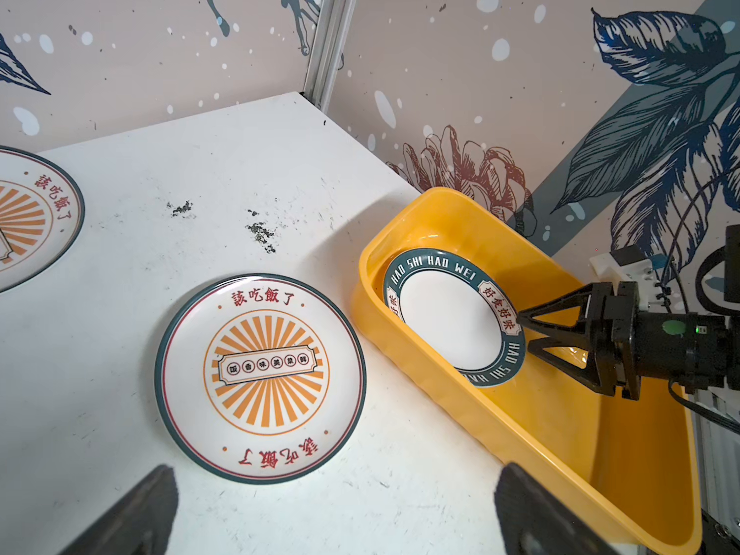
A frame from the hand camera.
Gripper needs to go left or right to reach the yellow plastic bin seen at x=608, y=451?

Right.

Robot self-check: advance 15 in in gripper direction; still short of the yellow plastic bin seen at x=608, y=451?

No.

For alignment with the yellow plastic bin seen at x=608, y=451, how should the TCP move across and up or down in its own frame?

11.9 in right and 8.7 in down.

